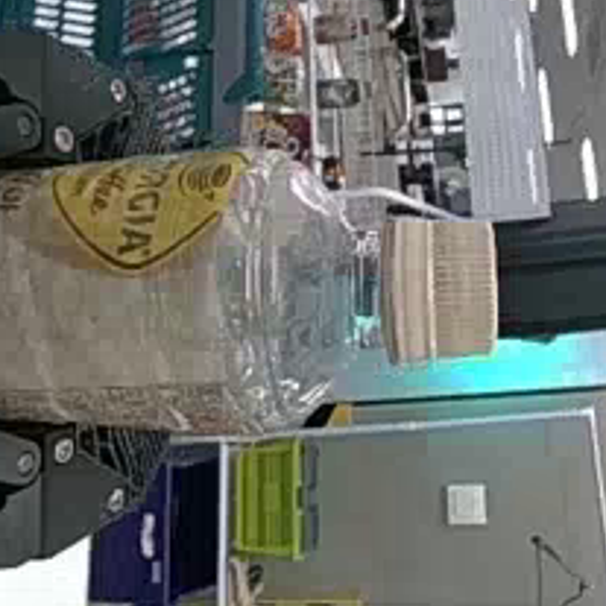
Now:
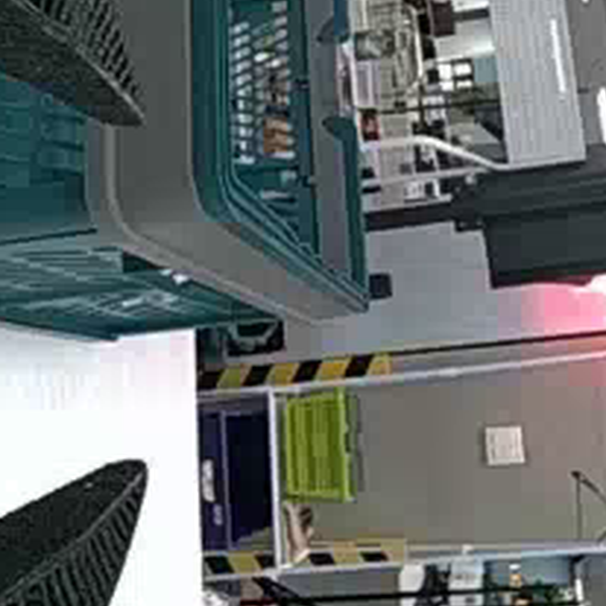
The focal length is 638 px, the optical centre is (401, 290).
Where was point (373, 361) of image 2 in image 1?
[334, 411]
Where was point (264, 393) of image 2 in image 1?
[216, 443]
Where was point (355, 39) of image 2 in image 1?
[318, 88]
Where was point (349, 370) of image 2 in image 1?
[310, 420]
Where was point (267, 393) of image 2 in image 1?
[220, 443]
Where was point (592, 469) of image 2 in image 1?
[554, 535]
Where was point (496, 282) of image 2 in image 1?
hidden
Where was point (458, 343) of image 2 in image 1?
[423, 396]
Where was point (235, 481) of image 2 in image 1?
[178, 535]
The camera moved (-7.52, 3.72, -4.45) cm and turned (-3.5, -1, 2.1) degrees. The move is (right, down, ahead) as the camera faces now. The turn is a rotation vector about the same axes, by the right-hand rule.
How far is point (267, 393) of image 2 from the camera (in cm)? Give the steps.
In image 1: (220, 443)
Lens distortion: small
With the camera's turn undone = (220, 443) rotated by (3.5, 1, -2.1) degrees = (239, 408)
Parallax in x = 239 - 267 = -28 px
Pixels from centre = 239 - 401 = -162 px
Depth = (focal length × move right - pixels from centre × move ahead) / parallax = (638 × (-7.52) - (-162) × (-4.45)) / (-28) = (-4797.76 - 720.9) / (-28) = -5518.66 / (-28) = 197.1 cm
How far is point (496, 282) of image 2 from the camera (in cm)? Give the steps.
In image 1: hidden, so can't triangulate
Depth by eye ≈ 164.3 cm
